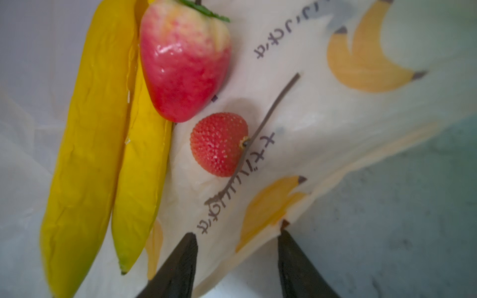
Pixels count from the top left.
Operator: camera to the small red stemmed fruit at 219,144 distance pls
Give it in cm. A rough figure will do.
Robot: Looks like 10 cm.
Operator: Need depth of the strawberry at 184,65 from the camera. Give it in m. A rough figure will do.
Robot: Somewhere near 0.10 m.
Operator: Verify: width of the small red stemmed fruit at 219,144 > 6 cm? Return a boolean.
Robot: False
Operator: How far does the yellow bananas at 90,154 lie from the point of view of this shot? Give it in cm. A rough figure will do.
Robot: About 11 cm from the camera.
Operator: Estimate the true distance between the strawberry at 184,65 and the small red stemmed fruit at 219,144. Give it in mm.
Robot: approx 50 mm
